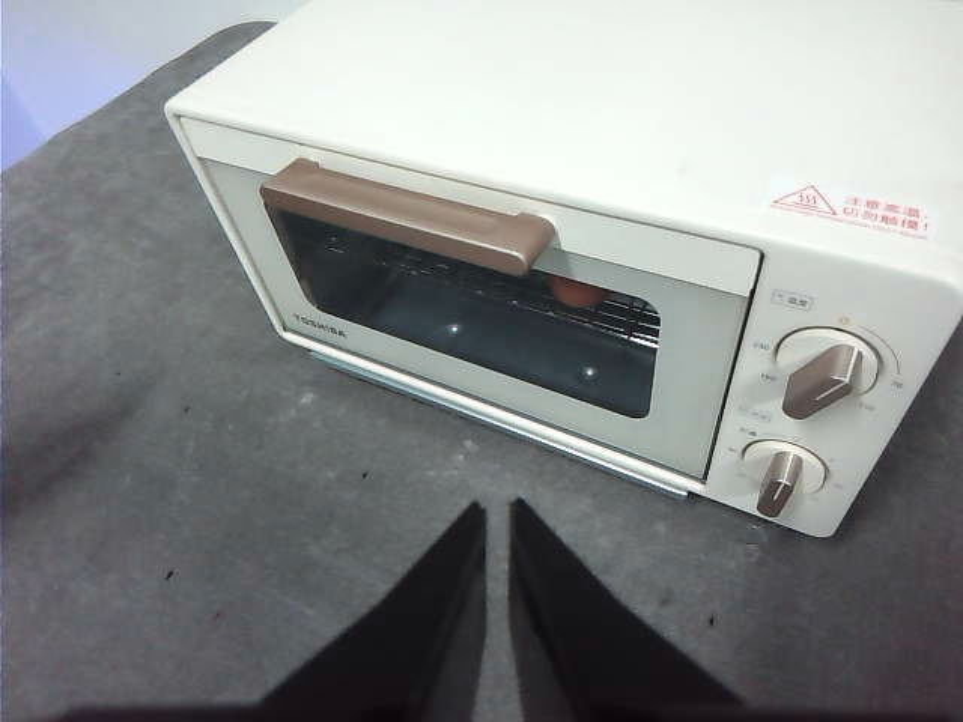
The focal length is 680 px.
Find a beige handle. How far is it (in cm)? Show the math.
Location: (407, 217)
Endpoints: (400, 243), (413, 192)
Size in the image = sqrt((413 - 400)^2 + (243 - 192)^2) = 53 px
True size: about 2.3 cm
Depth = focal length * true size / size in the image = 680 * 2.3 / 53 = 29.5 cm
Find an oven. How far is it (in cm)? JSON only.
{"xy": [604, 137], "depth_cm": 28.2}
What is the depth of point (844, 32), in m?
0.320
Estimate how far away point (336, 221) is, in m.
0.302
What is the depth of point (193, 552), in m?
0.400
